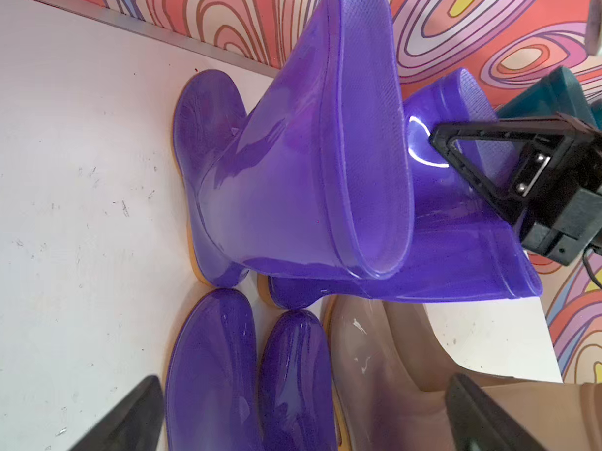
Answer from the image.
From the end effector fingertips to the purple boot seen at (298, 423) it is 26.1 cm.
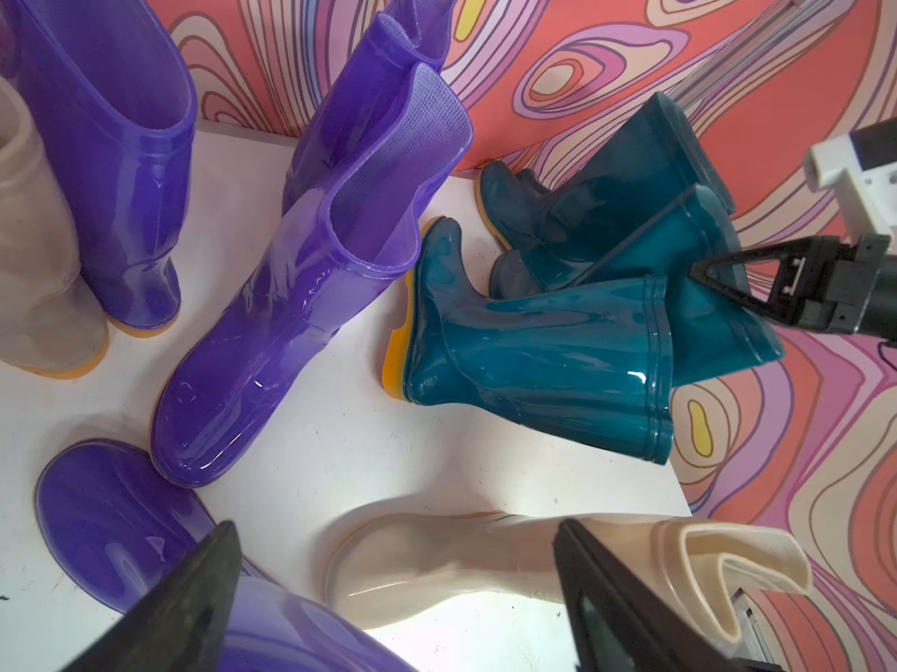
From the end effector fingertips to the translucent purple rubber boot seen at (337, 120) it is 29.6 cm.
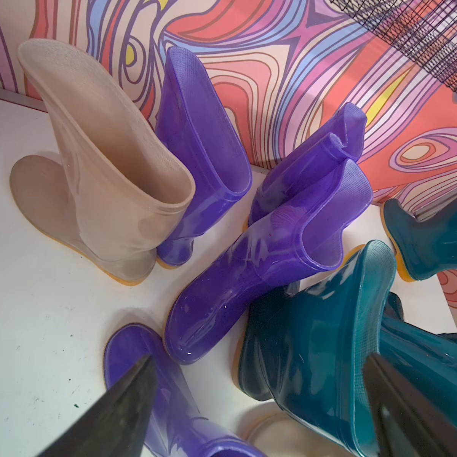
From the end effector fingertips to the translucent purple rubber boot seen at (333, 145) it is 27.9 cm.
